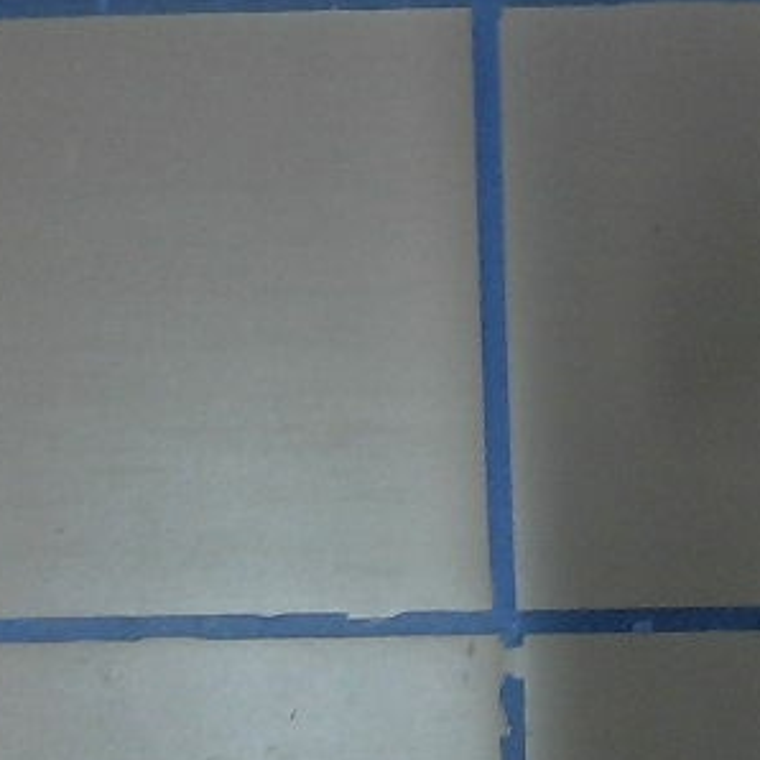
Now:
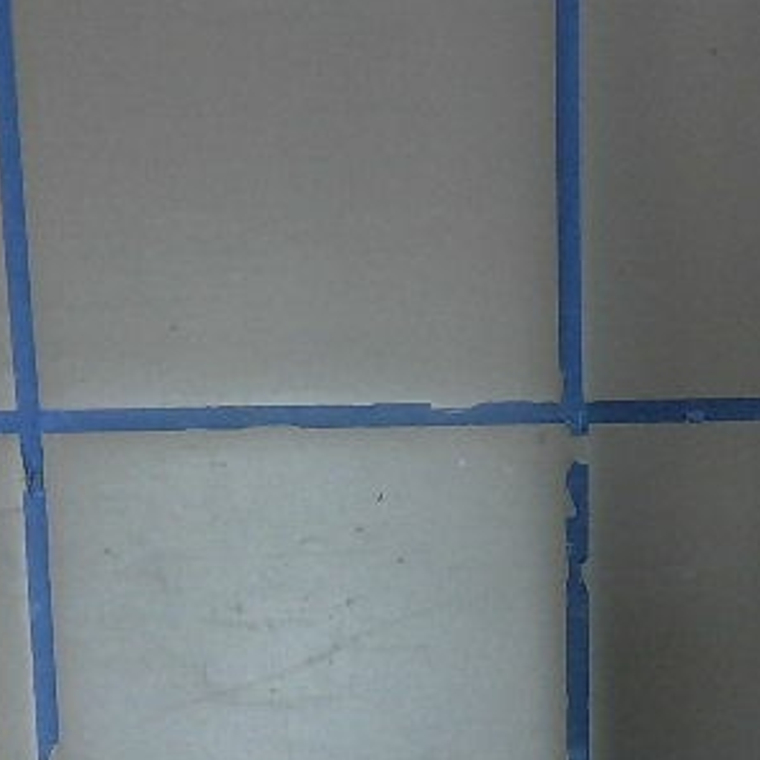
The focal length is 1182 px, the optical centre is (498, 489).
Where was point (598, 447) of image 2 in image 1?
[534, 660]
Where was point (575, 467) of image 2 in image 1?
[509, 682]
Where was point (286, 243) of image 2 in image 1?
[184, 439]
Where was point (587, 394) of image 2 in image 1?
[521, 603]
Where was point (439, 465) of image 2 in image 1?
[359, 680]
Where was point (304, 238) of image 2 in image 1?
[204, 433]
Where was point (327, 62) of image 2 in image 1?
[225, 239]
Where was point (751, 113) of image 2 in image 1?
[704, 294]
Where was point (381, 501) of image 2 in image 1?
[294, 718]
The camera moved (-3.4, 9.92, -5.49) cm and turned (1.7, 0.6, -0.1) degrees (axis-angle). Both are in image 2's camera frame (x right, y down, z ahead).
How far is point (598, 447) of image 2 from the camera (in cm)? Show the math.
Match in image 1: (534, 660)
Lens distortion: small
Corrected for the turn = (534, 660) rotated by (-1.7, -0.6, 0.1) degrees = (521, 696)
Parallax in y = 696 - 447 = 249 px
Pixels from centre = 696 - 489 = 207 px
Depth = (focal length * move down - pixels from centre * move ahead) / parallax = (1182 * 9.92 - 207 * (-5.49)) / 249 = (11725.44 - (-1136.43)) / 249 = 12861.87 / 249 = 51.7 cm
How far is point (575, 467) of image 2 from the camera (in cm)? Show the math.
Match in image 1: (509, 682)
Lens distortion: small
Corrected for the turn = (509, 682) rotated by (-1.7, -0.6, 0.1) degrees = (496, 718)
Parallax in y = 718 - 467 = 251 px
Pixels from centre = 718 - 489 = 229 px
Depth = (focal length * move down - pixels from centre * move ahead) / parallax = (1182 * 9.92 - 229 * (-5.49)) / 251 = (11725.44 - (-1257.21)) / 251 = 12982.65 / 251 = 51.7 cm
